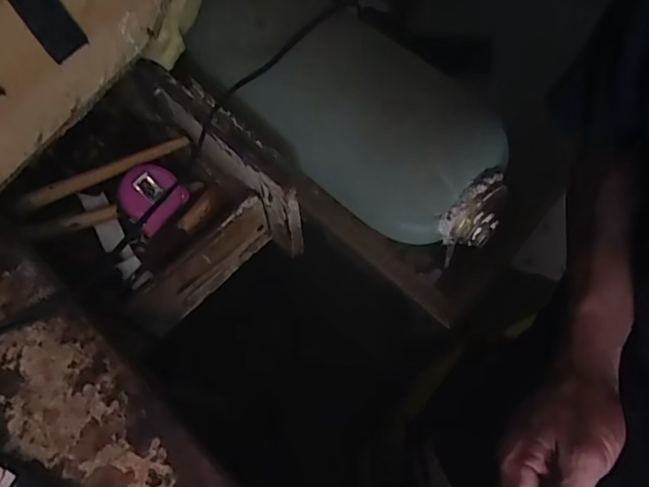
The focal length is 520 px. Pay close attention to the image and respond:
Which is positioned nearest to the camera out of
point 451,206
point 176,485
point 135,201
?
point 176,485

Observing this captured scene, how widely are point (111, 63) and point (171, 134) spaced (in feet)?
0.43

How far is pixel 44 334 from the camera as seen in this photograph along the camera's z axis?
366 mm

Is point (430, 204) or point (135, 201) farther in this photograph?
point (135, 201)

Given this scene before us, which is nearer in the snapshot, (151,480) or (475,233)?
(151,480)

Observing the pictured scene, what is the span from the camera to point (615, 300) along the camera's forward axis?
371 mm

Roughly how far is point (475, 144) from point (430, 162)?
6.2cm

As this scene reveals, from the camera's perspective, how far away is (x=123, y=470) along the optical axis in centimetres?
33.0

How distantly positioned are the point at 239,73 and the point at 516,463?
409mm

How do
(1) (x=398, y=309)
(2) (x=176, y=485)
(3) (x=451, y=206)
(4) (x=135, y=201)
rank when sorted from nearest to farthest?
(2) (x=176, y=485)
(3) (x=451, y=206)
(4) (x=135, y=201)
(1) (x=398, y=309)

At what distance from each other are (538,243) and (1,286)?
3.072 feet

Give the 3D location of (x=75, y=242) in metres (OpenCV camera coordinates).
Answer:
(-0.232, -0.001, 0.484)

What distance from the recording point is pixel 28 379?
0.35 meters

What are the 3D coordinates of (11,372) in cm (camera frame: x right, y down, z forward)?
(-21.4, 8.8, 35.6)

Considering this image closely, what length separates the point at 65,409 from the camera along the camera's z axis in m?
0.35

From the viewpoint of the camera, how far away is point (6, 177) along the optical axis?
0.38 metres

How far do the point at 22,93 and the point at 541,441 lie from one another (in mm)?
420

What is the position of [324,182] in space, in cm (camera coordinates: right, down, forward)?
(0.0, -5.5, 46.7)

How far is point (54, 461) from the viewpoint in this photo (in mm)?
334

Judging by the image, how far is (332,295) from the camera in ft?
3.64

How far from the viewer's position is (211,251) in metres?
0.47

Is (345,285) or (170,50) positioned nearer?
(170,50)

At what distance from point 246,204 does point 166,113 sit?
12.2cm
